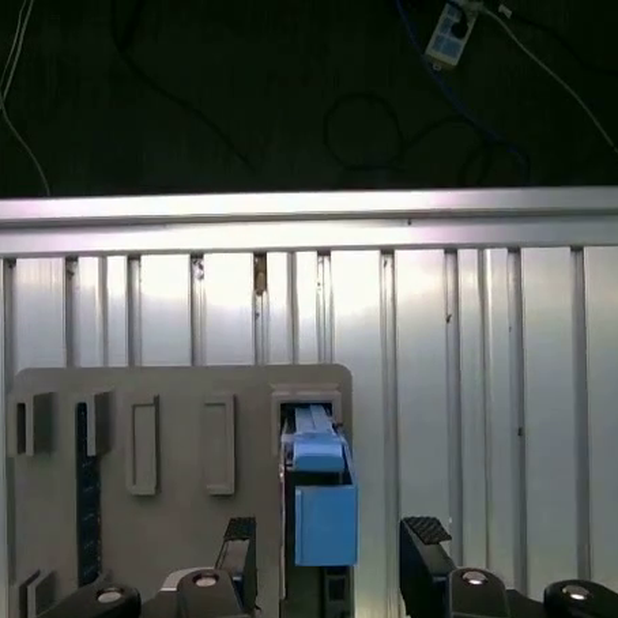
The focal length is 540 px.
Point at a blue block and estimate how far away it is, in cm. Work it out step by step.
Position in the image: (324, 516)
Opposite edges: (326, 486), (326, 565)
Size in the image = 565 - 486 = 79 px
Physical size ≈ 2.6 cm
Depth = focal length · physical size / size in the image = 540 · 2.6 / 79 = 17.8 cm
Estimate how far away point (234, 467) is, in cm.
32.3
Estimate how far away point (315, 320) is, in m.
0.339
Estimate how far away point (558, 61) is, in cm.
117.0
